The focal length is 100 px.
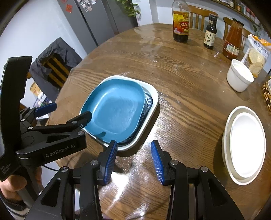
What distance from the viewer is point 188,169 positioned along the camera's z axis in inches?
2.73

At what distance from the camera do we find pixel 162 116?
20.4 cm

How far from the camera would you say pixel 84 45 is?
1.324 meters

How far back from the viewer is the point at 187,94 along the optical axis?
21.2cm

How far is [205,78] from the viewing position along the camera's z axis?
0.727ft

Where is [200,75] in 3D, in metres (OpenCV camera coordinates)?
(0.179, -0.110, 0.228)

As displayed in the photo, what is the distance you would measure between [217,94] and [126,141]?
24.0 centimetres

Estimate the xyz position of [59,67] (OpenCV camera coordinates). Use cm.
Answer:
(-66.6, -43.7, 68.1)

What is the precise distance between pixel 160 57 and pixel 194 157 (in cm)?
28.7

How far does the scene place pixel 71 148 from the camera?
0.091 metres

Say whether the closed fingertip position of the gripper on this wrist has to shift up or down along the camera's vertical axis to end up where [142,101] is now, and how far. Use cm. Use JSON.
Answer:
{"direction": "up", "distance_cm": 6.3}

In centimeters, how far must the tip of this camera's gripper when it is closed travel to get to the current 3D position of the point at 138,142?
6.4

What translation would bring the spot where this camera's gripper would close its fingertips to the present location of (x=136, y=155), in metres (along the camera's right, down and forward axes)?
(0.003, 0.037, 0.053)

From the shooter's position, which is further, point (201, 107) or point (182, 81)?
point (182, 81)

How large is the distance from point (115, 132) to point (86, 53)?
201.3 centimetres

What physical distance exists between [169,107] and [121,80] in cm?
11.9

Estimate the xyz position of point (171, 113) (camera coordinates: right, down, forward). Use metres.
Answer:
(0.075, -0.005, 0.203)

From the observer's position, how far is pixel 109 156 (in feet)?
0.293

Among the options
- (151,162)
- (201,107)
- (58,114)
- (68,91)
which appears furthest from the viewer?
(68,91)

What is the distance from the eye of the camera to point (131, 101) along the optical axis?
20.9 cm

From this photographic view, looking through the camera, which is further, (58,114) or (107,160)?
(58,114)

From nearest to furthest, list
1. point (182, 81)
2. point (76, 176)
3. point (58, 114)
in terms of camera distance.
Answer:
point (76, 176), point (182, 81), point (58, 114)

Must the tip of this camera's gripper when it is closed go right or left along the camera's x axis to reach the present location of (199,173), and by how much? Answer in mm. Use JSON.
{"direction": "right", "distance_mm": 50}

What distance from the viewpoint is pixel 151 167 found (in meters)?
0.167

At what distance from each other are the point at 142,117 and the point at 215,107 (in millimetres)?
173

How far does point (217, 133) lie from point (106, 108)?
24.4 centimetres

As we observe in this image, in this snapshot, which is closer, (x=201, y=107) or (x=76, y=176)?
(x=76, y=176)
